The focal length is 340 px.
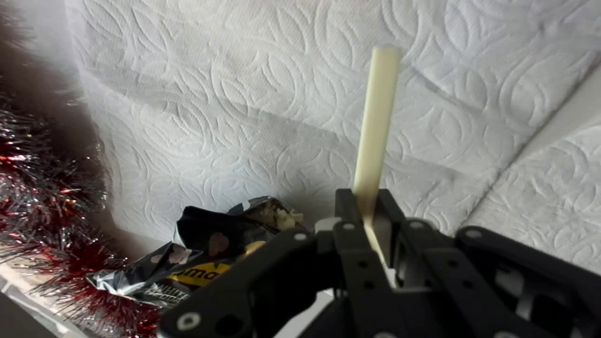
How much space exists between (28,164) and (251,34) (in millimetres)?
199

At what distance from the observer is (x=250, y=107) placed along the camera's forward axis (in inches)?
8.73

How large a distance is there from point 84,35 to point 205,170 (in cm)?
11.4

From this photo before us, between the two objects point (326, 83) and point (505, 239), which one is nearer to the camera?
point (505, 239)

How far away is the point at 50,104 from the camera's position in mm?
250

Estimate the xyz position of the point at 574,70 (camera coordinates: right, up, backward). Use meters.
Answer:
(0.135, 0.051, -0.173)

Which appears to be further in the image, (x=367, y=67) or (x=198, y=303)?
(x=367, y=67)

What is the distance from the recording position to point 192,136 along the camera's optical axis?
0.243 m

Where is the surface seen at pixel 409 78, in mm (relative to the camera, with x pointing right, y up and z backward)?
(58, 52, -190)

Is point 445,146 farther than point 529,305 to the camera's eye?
Yes

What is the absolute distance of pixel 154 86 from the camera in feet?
0.732

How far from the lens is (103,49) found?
21.2 centimetres

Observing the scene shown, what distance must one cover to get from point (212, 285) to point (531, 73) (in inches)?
7.22

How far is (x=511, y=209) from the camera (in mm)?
238

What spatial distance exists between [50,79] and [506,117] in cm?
29.3

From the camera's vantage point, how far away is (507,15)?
0.163m

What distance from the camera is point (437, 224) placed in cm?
25.7

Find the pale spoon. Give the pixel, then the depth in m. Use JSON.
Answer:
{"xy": [378, 122], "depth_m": 0.146}
